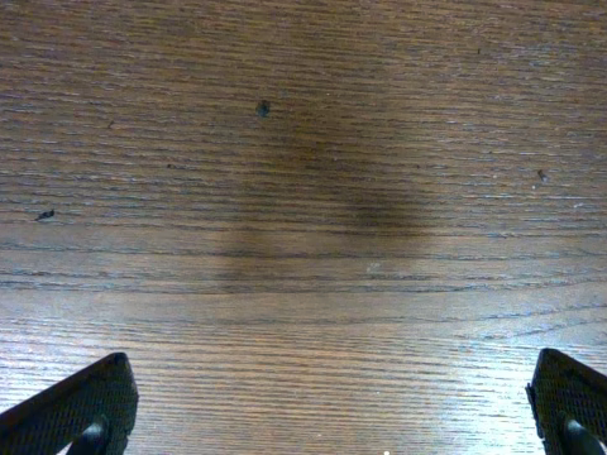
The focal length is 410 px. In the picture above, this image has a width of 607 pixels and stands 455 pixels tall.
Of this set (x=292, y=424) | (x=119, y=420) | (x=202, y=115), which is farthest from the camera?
(x=292, y=424)

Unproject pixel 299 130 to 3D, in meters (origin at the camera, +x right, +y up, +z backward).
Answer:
(-0.001, 0.027, -0.114)

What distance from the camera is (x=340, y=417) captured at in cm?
13.3

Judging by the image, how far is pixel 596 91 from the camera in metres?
0.109

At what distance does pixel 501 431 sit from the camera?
0.437 feet

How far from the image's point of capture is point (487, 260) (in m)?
0.121

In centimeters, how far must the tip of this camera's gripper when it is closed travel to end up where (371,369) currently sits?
3.9

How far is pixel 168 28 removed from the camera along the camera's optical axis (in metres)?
0.109

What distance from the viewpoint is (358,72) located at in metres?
0.110

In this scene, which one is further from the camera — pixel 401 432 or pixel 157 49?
pixel 401 432

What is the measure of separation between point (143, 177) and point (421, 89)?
0.081 metres

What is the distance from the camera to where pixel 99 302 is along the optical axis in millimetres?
126

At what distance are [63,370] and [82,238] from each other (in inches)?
1.70

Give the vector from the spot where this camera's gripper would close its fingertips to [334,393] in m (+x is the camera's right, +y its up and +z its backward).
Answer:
(0.003, -0.020, -0.036)

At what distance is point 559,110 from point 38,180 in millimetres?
147

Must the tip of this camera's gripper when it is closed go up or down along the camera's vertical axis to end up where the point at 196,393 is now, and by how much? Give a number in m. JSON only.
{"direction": "down", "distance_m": 0.019}

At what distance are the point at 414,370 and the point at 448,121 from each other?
0.078 meters

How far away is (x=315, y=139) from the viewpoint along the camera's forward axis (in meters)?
0.114

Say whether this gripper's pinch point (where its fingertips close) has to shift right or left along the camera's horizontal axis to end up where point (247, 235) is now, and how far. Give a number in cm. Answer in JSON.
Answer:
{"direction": "left", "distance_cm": 2.3}

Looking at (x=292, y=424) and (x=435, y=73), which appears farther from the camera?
(x=292, y=424)

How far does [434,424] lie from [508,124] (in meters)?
0.098

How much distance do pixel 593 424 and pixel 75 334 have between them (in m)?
0.134

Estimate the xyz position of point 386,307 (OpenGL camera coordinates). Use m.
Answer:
(0.026, -0.025, -0.125)

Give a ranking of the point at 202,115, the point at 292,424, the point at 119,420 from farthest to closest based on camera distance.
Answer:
the point at 292,424, the point at 202,115, the point at 119,420

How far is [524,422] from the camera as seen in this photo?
0.133 metres

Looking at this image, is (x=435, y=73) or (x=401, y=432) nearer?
(x=435, y=73)

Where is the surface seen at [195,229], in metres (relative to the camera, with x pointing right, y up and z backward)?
(-0.031, -0.001, -0.121)
